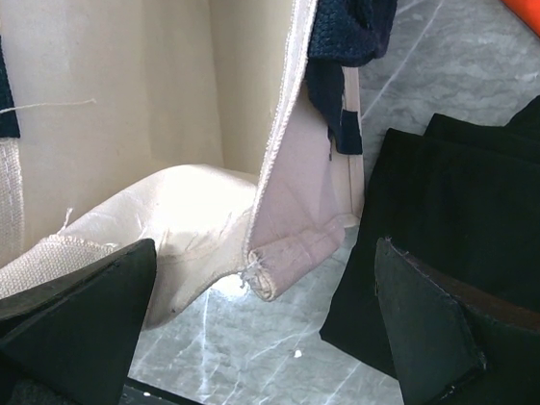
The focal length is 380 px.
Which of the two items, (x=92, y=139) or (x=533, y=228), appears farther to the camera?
(x=533, y=228)

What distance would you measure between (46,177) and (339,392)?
0.963 feet

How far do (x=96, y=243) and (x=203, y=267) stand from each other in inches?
1.66

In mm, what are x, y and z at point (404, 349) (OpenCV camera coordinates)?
(39, 43, 109)

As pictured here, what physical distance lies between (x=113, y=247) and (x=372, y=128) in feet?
0.82

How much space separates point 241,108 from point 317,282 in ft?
0.56

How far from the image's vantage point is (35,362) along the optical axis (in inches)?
3.17

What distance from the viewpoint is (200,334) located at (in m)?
0.35

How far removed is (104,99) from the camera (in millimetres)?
176

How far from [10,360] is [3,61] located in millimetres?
116

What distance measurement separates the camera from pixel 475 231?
291 millimetres

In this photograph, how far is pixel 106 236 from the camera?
0.15 metres

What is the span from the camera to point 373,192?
317mm

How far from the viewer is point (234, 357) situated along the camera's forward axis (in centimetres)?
34.6

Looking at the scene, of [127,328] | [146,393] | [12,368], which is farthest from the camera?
[146,393]

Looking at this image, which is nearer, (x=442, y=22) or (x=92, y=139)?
(x=92, y=139)

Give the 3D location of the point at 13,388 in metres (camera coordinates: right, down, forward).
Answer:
(-0.050, 0.036, 0.075)

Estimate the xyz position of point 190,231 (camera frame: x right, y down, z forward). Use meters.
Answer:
(-0.031, 0.011, 0.150)

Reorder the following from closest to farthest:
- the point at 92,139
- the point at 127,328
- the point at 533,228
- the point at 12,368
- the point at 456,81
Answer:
the point at 12,368 → the point at 127,328 → the point at 92,139 → the point at 533,228 → the point at 456,81

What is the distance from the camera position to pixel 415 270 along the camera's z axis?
0.345 feet

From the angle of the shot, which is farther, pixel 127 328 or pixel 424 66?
pixel 424 66

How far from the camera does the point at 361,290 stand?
310mm

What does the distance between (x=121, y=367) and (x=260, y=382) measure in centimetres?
25.0
